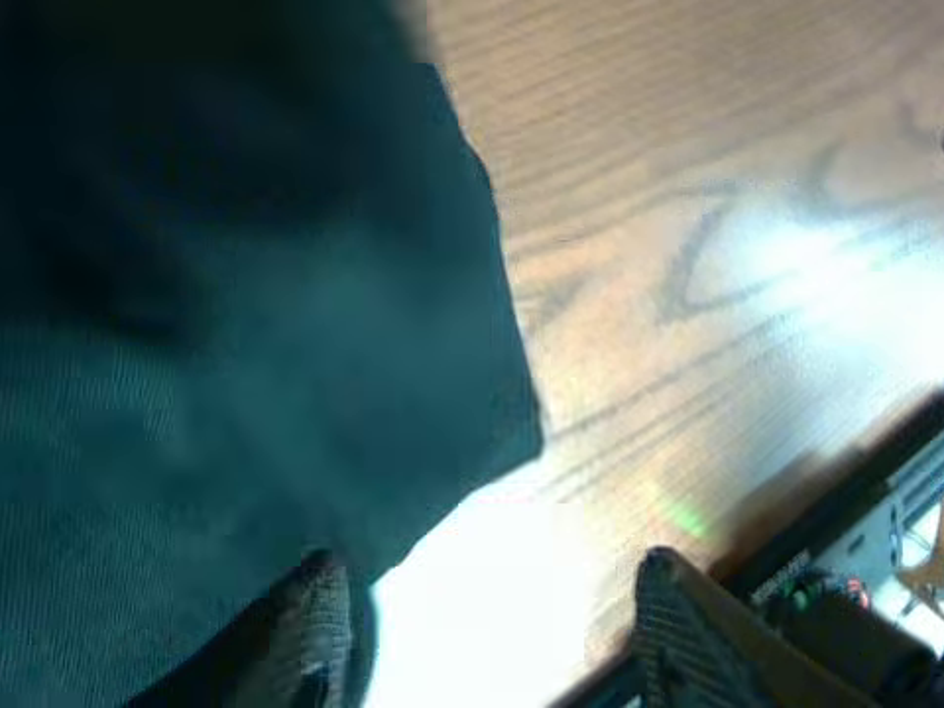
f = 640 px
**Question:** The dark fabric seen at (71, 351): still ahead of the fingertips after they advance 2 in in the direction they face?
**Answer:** yes

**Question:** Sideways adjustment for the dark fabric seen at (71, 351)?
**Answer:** 4.1 in left

